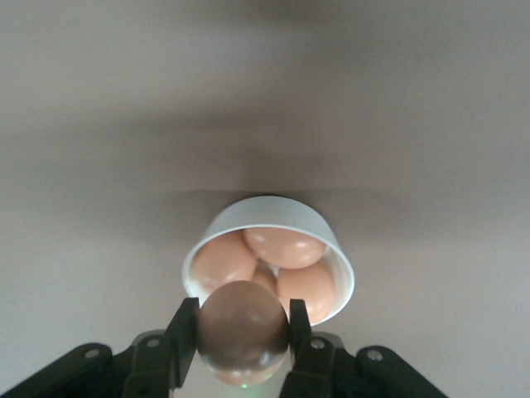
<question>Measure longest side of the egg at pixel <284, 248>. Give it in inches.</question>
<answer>2.1 in</answer>
